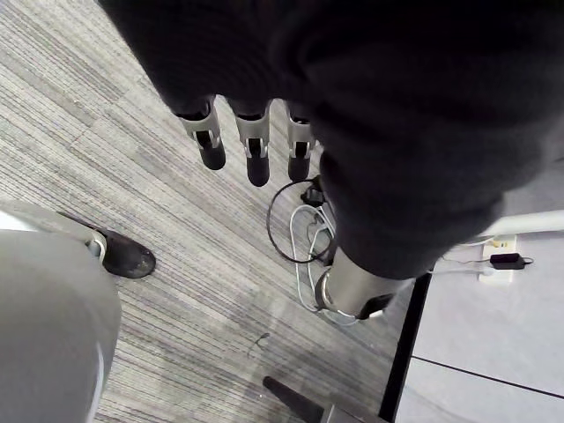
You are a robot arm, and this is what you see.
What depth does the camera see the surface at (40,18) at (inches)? 18.7 in
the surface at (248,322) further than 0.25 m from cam Yes
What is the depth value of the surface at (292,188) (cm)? 71.9 cm
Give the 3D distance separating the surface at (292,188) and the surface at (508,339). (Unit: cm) 65.5 cm
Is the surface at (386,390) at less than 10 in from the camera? No
